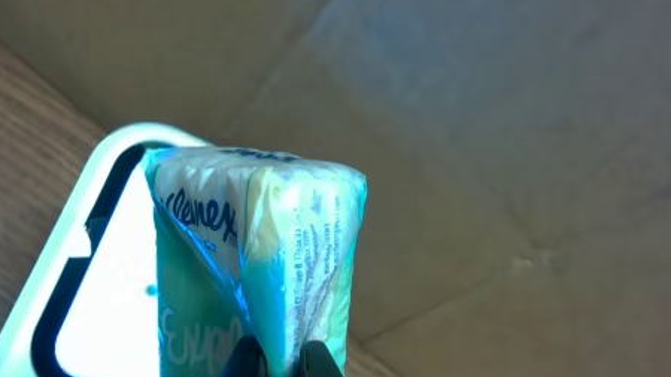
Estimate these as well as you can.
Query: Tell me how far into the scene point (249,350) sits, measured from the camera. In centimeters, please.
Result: 8.4
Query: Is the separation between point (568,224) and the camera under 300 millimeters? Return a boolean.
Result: true
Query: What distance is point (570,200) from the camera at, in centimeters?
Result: 20.5
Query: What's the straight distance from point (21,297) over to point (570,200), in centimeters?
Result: 20.2
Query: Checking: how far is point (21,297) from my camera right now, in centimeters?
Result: 13.4
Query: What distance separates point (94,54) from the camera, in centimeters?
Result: 24.7
